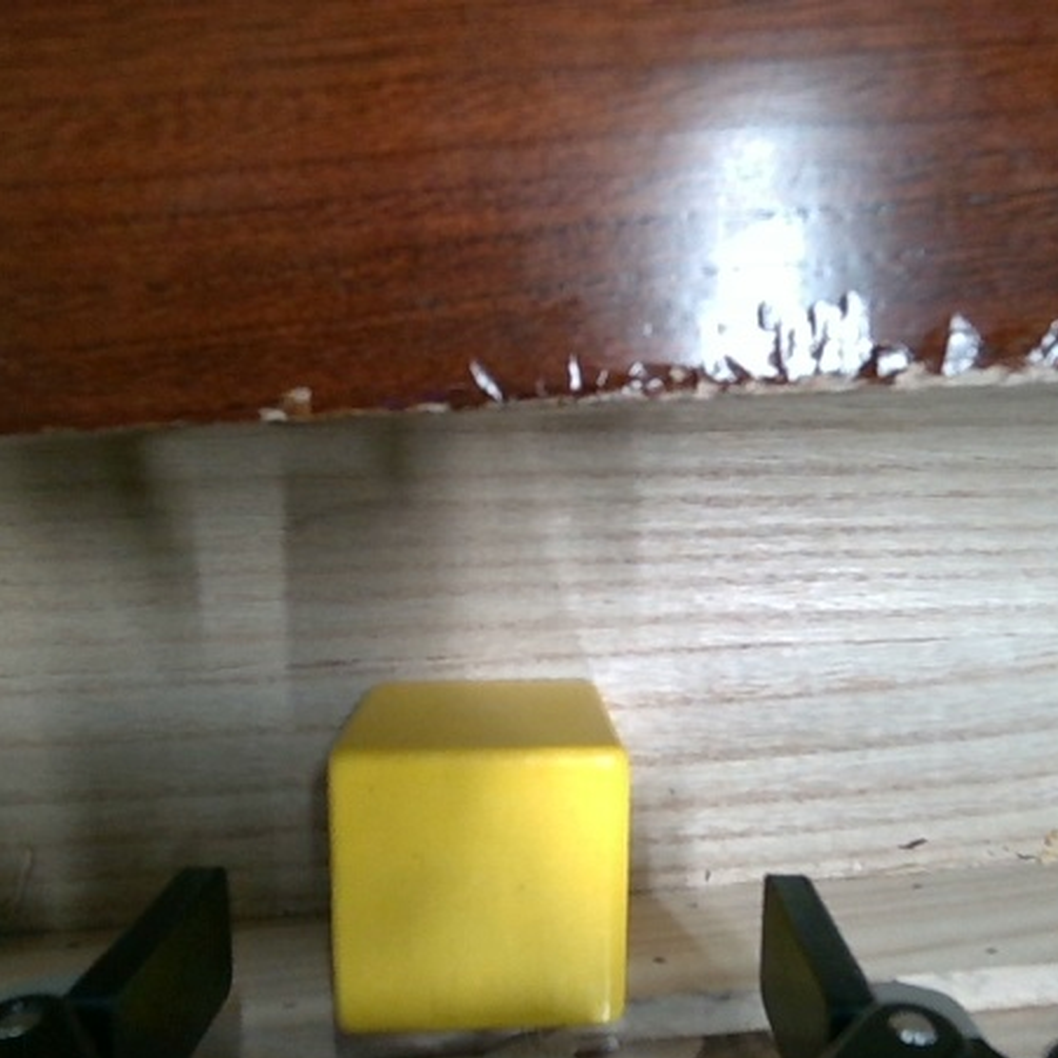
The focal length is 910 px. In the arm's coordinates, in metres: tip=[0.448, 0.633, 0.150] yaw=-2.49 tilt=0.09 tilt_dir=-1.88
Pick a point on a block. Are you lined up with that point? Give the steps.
Block: pixel (482, 857)
Going straight down, the gripper lands at: (504, 897)
Error right in the image ≈ -0.004 m
Error up in the image ≈ 0.012 m
Image right, in the arm's axes = (cos(yaw), sin(yaw)) = (cos(-2.49), sin(-2.49)) = (-0.795, -0.606)
Image up, in the arm's axes = (-sin(yaw), cos(yaw)) = (0.606, -0.795)
Move = error right × image right + error up × image up = -0.004 × (-0.795, -0.606) + 0.012 × (0.606, -0.795) = (0.010, -0.007) m
Target = tip + move = (0.448, 0.633) + (0.010, -0.007) = (0.458, 0.626) m
Distance to move = √(0.010² + (-0.007)²) = 0.012 m
Lined up (within 0.02 m)? 0.012 < 0.02, so yes
